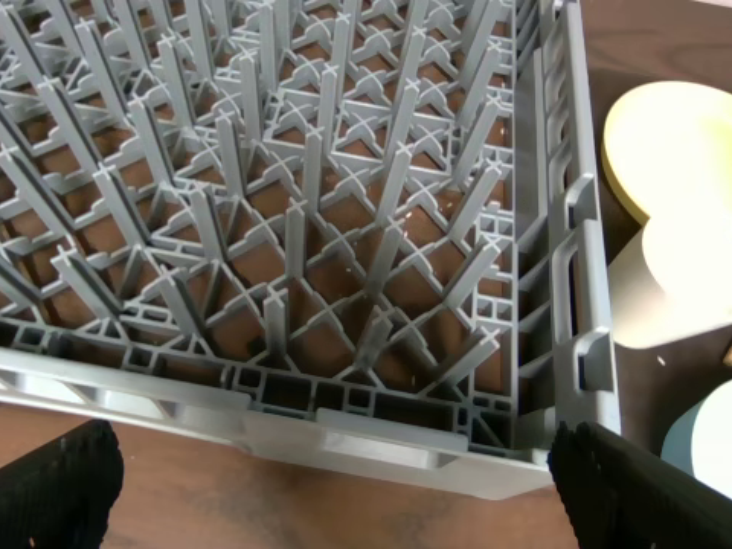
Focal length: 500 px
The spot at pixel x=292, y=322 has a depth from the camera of 31.6 centimeters.
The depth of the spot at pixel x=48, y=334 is 28.3 centimeters.
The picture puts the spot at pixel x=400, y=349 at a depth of 32.1 centimeters.
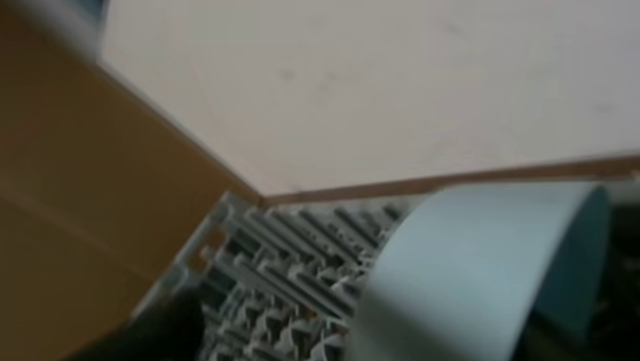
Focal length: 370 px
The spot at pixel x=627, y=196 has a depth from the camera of 19.4 centimeters.
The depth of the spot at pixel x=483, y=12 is 20.9 centimeters.
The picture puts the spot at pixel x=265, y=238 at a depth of 46.0 centimeters.
